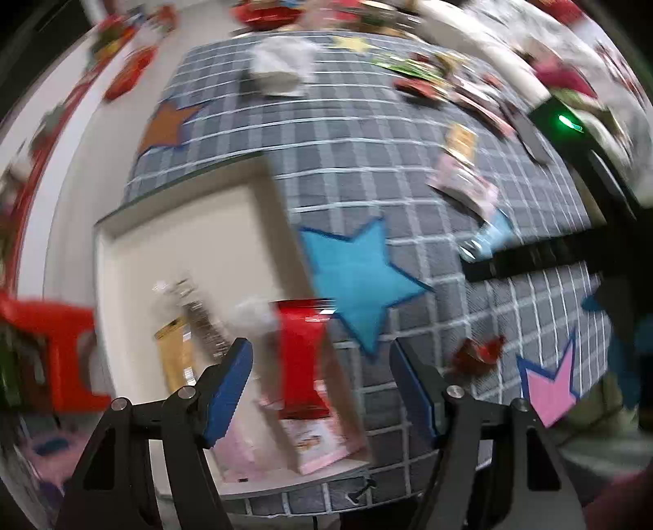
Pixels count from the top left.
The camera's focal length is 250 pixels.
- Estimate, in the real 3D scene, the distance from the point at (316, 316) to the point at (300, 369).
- ~3.8 cm
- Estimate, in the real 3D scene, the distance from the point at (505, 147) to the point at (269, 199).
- ~37.4 cm
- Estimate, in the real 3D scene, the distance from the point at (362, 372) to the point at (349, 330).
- ~3.9 cm
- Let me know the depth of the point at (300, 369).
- ~16.5 cm
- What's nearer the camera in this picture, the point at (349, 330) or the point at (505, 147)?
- the point at (349, 330)
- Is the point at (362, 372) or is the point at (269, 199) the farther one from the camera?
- the point at (269, 199)
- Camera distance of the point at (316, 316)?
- ~16.9 cm
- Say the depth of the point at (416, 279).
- ~22.2 cm
